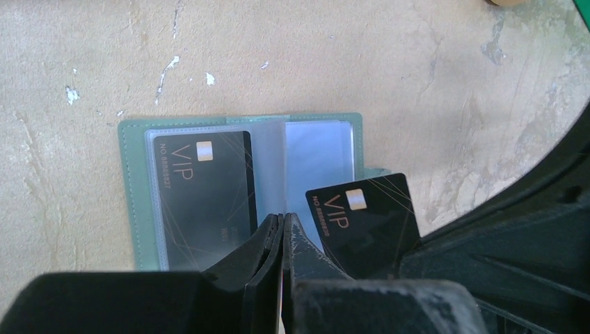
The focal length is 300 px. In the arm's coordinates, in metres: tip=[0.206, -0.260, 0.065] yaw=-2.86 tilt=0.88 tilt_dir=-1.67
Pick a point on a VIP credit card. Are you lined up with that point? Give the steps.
VIP credit card: at (361, 209)
Going straight down, the gripper lands at: (258, 207)
Offset right in the image ≈ 0.039 m
Offset up in the image ≈ 0.005 m
Image right, in the arm's axes = (cos(yaw), sin(yaw)) = (cos(-2.86), sin(-2.86)) = (-0.961, -0.278)
Image up, in the arm's axes = (-sin(yaw), cos(yaw)) = (0.278, -0.961)
Move = offset right · image right + offset up · image up = 0.039 · (-0.961, -0.278) + 0.005 · (0.278, -0.961) = (-0.036, -0.016) m
Target = tip + move = (0.206, -0.260) + (-0.036, -0.016) = (0.170, -0.276) m
Length of the move = √((-0.036)² + (-0.016)²) = 0.039 m
Lined up (within 0.02 m)? 0.039 ≥ 0.02, so no
